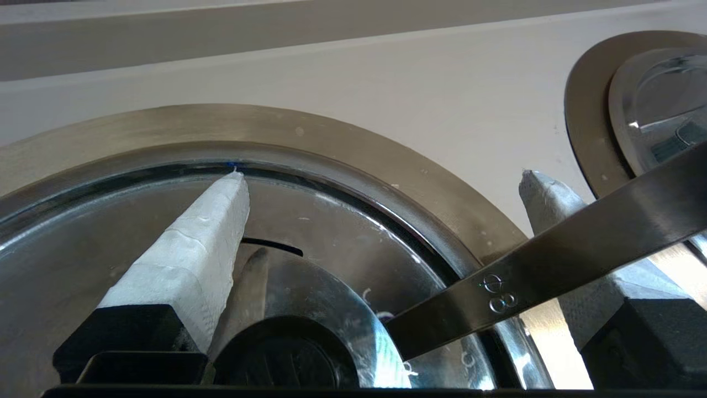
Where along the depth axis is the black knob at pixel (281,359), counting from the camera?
The black knob at pixel (281,359) sits about 4.4in away.
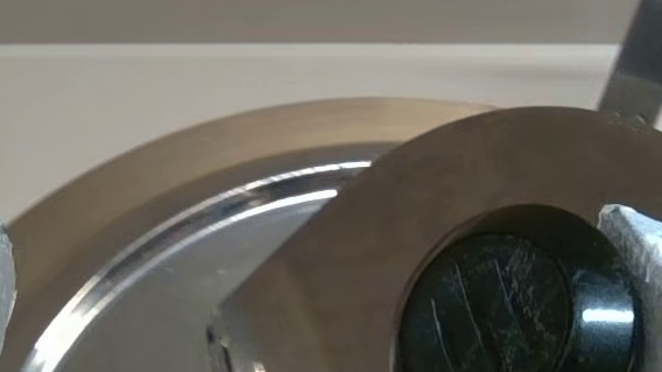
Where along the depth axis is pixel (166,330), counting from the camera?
Pixel (166,330) sits about 7.7in away.
